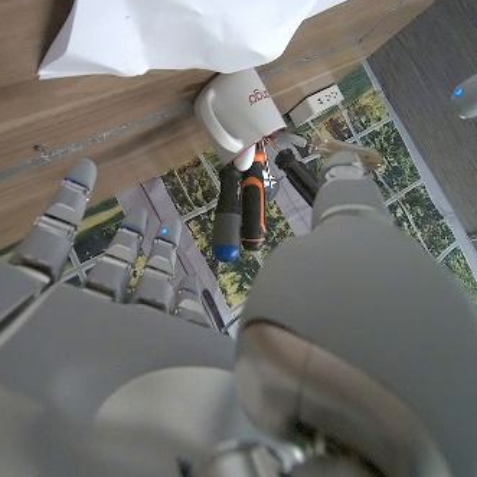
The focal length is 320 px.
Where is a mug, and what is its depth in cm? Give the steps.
Pixel: (239, 116)
Edges: (205, 128), (268, 96)
Size in pixels = √((268 − 205)² + (128 − 96)²) = 71 px
Real size ≈ 8.7 cm
Depth = focal length × real size ÷ size in pixels = 320 × 8.7 ÷ 71 = 39.2 cm
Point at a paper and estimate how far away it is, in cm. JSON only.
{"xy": [179, 13], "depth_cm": 21.6}
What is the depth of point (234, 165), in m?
0.402
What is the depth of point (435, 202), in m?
0.970
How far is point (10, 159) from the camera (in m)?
0.294
